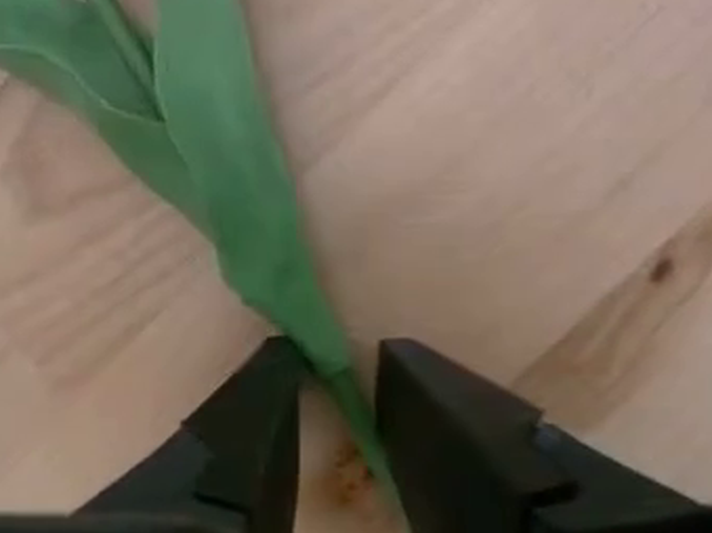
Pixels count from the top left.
Q1. how far apart pixel (570, 485) and the thin green stem at (345, 401)
In cm, please.
A1. 4.8 cm

Q2. What's the range from the camera to pixel (208, 177)? In cm, please.
A2. 10.4 cm

Q3. Say the depth of the thin green stem at (345, 401). In cm, please.
A3. 10.7 cm

Q4. Please report the distance between the lens and pixel (570, 485). In cm, please.
A4. 6.3 cm

Q5. What is the true 3D distance from pixel (208, 177) to pixel (551, 91)? In cm, please.
A5. 5.5 cm

Q6. Report the depth value at pixel (64, 55). In cm, please.
A6. 10.4 cm

